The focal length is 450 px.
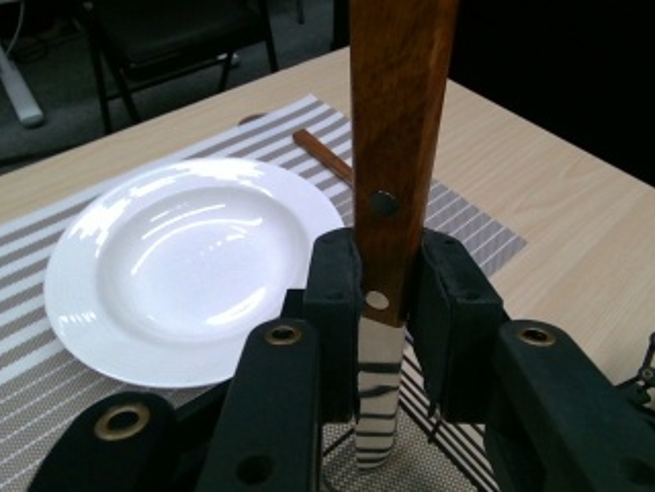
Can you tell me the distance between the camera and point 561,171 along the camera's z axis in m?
0.441

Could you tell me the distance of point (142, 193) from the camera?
367 mm

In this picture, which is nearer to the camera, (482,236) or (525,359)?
(525,359)

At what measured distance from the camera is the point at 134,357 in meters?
0.275

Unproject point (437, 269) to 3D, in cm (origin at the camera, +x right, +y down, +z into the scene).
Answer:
(2.1, 0.5, 8.6)

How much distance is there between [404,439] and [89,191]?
1.138ft

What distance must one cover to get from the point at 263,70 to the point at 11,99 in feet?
2.972

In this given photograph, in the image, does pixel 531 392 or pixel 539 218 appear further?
pixel 539 218

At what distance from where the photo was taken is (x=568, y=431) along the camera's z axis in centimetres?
5.1

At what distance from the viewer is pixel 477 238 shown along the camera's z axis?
37.9 cm

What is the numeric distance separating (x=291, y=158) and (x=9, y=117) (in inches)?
64.26

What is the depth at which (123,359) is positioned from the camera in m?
0.272

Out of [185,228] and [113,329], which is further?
[185,228]

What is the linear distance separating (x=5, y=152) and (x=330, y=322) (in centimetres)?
177.7

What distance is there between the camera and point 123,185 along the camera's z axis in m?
0.368

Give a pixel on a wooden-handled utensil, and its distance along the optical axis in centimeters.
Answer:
(398, 113), 7.2 centimeters

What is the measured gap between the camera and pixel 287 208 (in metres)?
0.364

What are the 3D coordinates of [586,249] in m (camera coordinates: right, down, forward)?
(0.225, 0.003, 0.374)

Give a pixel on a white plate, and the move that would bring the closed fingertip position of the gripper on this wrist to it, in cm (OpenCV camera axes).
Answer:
(168, 255), offset (-13.9, 0.0, 24.2)
